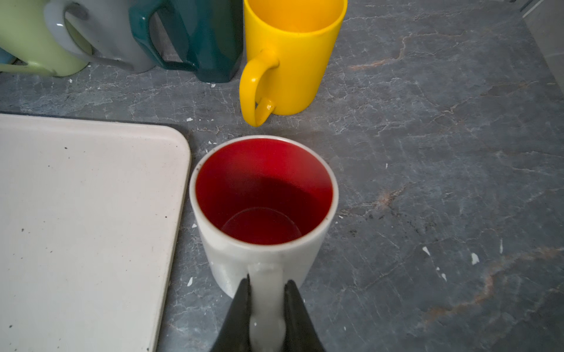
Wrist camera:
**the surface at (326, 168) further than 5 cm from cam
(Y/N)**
Y

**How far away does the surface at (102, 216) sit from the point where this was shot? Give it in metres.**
0.186 m

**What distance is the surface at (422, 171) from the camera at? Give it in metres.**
0.220 m

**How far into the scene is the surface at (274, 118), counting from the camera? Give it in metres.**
0.233 m

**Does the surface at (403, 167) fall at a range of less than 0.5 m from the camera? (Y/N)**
Y

